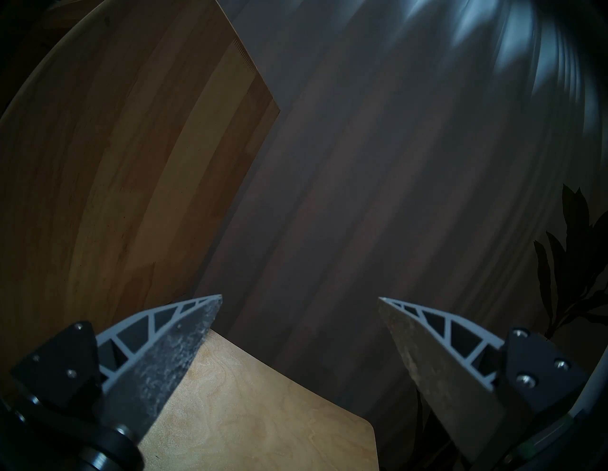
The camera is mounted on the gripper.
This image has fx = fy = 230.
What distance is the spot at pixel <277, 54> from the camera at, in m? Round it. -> The spot at pixel <277, 54> sits about 0.86 m away.
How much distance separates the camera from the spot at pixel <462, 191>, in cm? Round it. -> The camera is 81 cm from the spot at pixel <462, 191>.
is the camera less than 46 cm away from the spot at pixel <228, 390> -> Yes.
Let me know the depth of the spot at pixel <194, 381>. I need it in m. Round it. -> Close to 0.28 m.
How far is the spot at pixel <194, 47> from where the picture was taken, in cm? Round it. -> Estimated at 17 cm.
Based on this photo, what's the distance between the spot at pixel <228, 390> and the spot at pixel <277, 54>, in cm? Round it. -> approx 110 cm
